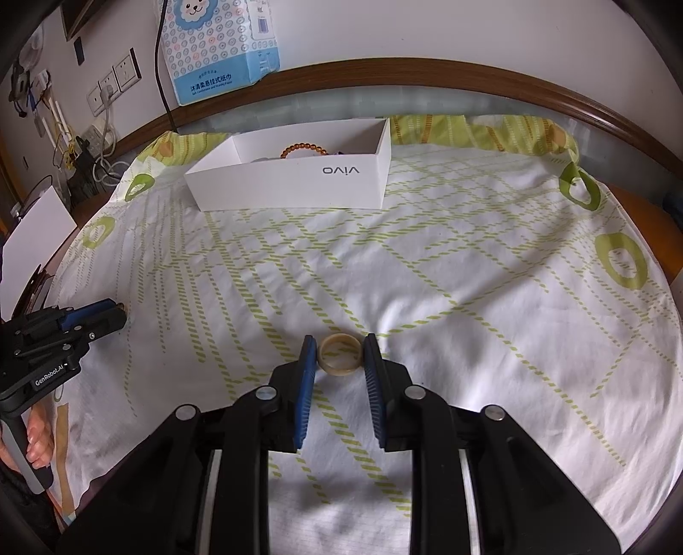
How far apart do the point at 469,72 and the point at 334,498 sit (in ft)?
1.342

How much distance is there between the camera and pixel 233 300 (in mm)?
159

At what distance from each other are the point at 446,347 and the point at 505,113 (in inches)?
14.02

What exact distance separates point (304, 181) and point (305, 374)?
0.489 feet

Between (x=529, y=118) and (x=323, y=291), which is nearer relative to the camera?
(x=323, y=291)

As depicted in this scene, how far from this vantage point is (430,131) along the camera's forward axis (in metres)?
0.275

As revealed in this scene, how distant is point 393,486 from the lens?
3.20 inches

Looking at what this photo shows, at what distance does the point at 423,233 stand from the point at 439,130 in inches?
7.68

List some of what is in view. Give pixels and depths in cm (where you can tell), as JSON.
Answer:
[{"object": "amber bead bracelet", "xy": [303, 149]}, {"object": "pale ring", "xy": [340, 353]}, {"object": "box", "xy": [295, 183], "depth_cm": 19.3}]

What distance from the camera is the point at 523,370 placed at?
99 millimetres

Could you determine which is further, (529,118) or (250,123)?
(250,123)

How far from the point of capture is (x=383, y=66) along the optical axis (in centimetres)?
24.7

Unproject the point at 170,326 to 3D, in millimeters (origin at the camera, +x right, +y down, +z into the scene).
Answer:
(-117, 33, 153)

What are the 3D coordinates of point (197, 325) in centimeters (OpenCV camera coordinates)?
(-9.2, 3.0, 15.0)

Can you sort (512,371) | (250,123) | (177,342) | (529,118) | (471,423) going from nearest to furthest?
1. (471,423)
2. (512,371)
3. (177,342)
4. (529,118)
5. (250,123)

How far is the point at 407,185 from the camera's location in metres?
0.215

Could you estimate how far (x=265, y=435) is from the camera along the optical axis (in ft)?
0.208

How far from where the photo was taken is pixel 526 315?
115 millimetres
